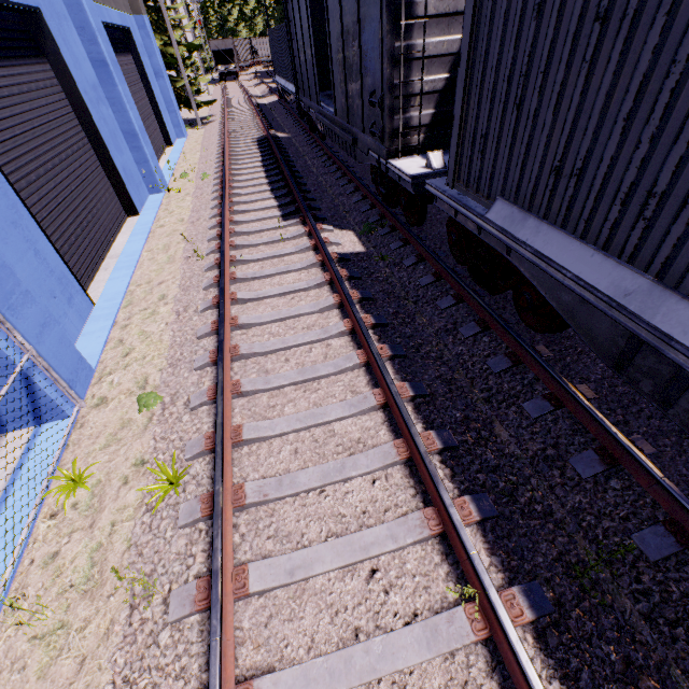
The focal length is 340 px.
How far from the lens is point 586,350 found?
4.75 meters

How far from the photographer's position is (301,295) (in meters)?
6.43

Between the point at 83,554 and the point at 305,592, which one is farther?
the point at 83,554

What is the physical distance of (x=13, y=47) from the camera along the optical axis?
22.4 ft

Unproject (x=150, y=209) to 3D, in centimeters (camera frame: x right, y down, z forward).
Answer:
(-614, -427, 1088)

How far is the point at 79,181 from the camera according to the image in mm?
8102

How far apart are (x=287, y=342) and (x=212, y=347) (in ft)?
4.09

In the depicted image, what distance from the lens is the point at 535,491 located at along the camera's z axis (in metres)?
3.51

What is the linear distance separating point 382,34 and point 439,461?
22.9 feet

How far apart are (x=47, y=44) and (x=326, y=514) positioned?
38.2 feet

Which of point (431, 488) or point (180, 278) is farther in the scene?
point (180, 278)

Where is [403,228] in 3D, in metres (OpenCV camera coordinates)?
(1.33, -2.62, 7.81)

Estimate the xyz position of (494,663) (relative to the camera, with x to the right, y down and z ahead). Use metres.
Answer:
(1.11, 2.36, 2.54)

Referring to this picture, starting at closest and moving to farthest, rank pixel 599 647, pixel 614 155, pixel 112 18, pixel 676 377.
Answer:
pixel 599 647 → pixel 676 377 → pixel 614 155 → pixel 112 18

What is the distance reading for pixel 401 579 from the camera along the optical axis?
2.98m

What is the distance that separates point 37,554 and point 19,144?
277 inches

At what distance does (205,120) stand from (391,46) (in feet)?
76.6

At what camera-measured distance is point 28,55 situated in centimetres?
728

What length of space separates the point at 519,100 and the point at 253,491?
5180 mm

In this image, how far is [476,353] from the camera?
4.97 metres

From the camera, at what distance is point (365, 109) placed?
7625mm

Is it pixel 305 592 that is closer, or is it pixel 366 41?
pixel 305 592

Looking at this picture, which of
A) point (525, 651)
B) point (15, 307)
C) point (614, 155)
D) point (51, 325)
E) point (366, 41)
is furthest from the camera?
point (366, 41)
